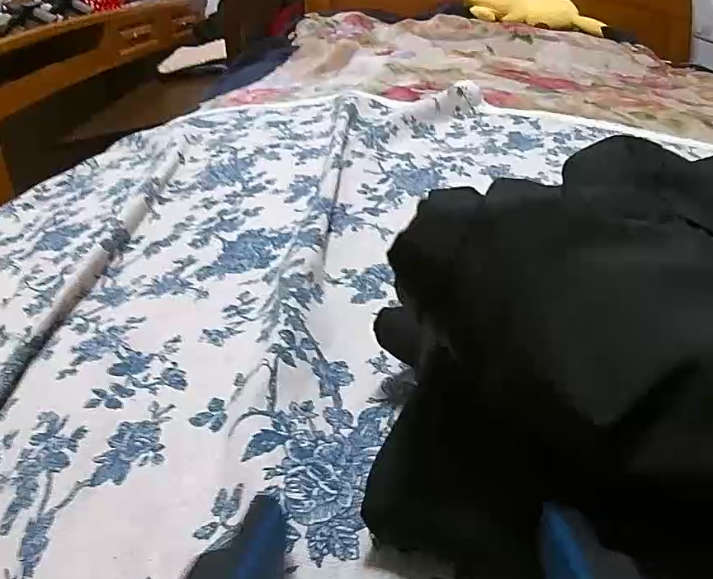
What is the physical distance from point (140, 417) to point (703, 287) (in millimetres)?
187

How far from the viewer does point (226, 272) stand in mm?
290

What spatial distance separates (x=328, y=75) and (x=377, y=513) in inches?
35.10

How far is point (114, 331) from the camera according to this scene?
238 mm

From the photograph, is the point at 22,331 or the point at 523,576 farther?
the point at 22,331

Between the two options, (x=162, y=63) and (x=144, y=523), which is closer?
(x=144, y=523)

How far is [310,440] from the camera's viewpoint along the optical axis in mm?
159

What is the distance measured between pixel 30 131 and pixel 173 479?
46.23 inches

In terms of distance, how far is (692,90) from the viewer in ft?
3.197

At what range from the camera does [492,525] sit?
10.6 centimetres

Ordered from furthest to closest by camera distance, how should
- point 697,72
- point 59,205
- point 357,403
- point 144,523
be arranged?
point 697,72 > point 59,205 > point 357,403 > point 144,523

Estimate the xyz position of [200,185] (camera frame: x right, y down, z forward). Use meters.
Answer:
(-0.132, -0.091, 0.419)

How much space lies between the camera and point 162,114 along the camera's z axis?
106.7cm

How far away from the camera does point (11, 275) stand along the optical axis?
0.315 m

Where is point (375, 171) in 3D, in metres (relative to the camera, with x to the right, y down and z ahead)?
(0.014, -0.095, 0.408)

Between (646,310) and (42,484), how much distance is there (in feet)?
0.639

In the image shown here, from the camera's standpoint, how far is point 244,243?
12.53 inches

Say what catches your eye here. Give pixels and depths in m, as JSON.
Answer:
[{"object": "blue-flowered bedspread", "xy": [136, 323], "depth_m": 0.243}, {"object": "yellow plush toy", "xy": [532, 2], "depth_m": 1.349}, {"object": "black garment", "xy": [672, 364], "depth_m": 0.081}]
